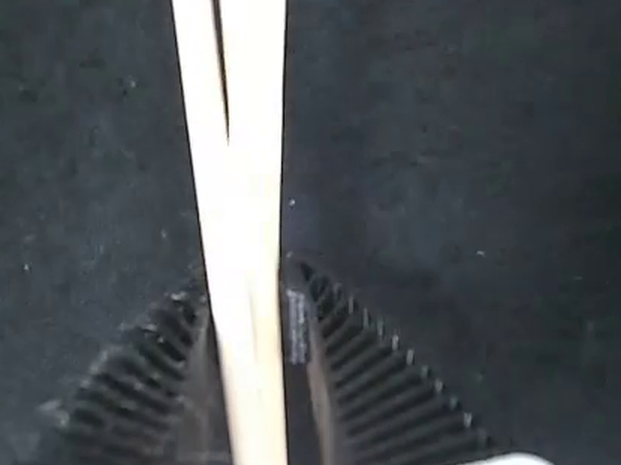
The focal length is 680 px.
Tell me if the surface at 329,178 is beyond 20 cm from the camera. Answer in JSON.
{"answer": false}
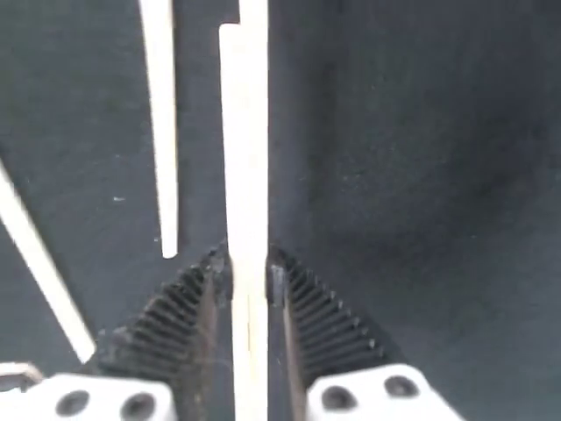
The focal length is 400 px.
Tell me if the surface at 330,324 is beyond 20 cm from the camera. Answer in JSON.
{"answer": false}
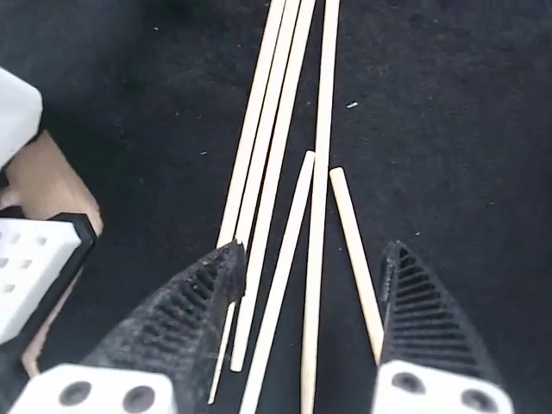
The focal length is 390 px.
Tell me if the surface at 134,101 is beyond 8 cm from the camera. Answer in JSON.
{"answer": true}
